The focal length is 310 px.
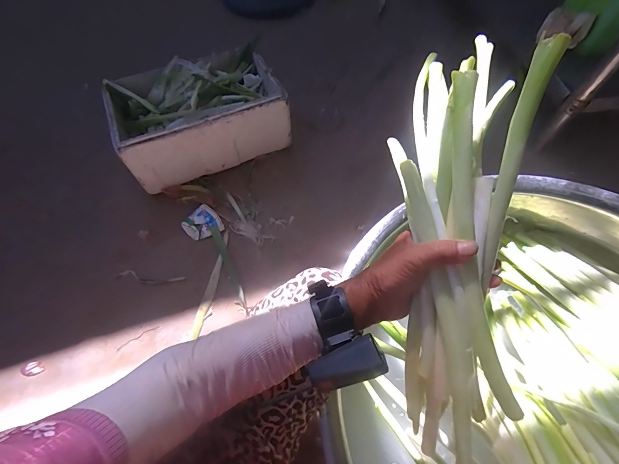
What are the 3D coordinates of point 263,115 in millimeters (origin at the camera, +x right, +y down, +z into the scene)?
(-138, -348, 915)

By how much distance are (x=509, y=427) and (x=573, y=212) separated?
44.3 centimetres

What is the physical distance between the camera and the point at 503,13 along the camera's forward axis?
150.2 cm

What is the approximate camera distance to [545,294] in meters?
0.601

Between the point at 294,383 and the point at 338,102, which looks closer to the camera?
the point at 294,383

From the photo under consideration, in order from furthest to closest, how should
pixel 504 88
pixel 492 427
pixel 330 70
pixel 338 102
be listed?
1. pixel 330 70
2. pixel 338 102
3. pixel 492 427
4. pixel 504 88

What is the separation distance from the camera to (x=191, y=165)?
3.122 ft

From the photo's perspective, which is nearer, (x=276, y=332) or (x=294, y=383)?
(x=276, y=332)

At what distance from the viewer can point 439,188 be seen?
0.313m

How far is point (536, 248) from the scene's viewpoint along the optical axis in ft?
2.136

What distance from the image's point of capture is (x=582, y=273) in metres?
0.618

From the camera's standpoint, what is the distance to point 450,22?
1.564 metres

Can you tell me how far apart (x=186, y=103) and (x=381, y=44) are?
3.803ft

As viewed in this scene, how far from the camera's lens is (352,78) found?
1428 millimetres

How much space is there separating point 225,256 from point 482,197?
2.188 feet

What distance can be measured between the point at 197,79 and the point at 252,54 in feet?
0.703

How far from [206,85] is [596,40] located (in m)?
1.146

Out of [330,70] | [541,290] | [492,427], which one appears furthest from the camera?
[330,70]

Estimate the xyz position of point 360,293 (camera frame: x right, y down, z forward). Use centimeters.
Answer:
(5.1, 6.1, 30.4)

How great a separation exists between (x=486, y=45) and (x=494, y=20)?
159.2 centimetres

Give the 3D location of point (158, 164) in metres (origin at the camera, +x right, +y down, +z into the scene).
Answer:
(-0.447, -0.199, 0.905)

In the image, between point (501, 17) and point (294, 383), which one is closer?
point (294, 383)

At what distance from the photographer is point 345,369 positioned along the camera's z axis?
27.8 cm
